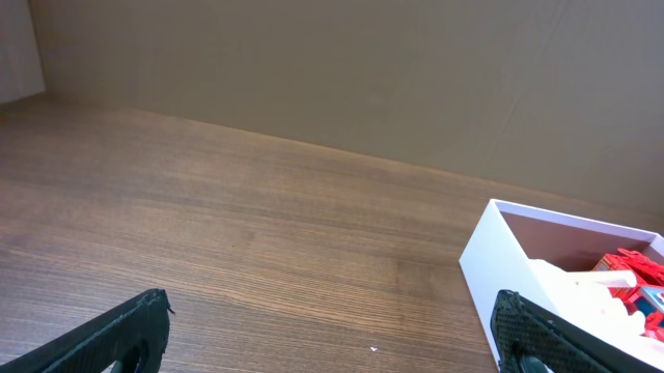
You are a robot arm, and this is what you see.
* **the box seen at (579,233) distance (gripper tips):** 388mm
